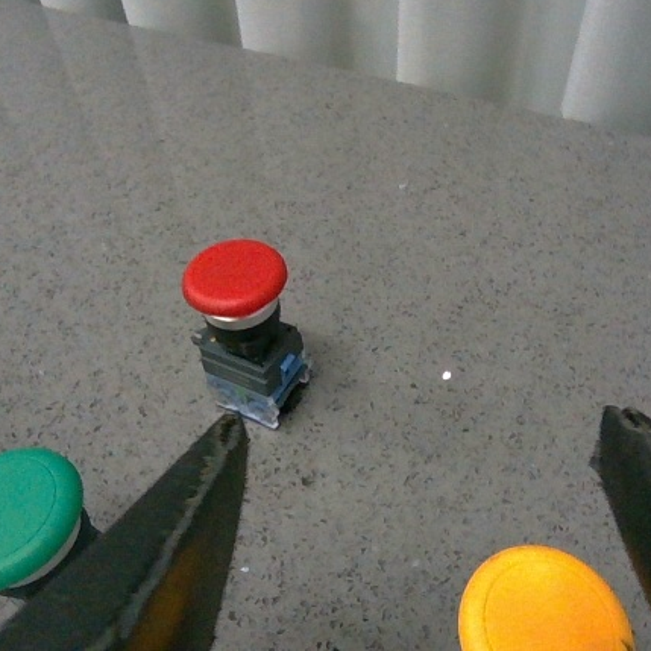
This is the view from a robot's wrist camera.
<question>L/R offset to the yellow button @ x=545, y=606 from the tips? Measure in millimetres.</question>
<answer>About 37 millimetres right, I think.</answer>
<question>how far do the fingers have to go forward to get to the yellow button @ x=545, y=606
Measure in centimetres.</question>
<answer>Roughly 0.9 centimetres ahead of the tips.</answer>
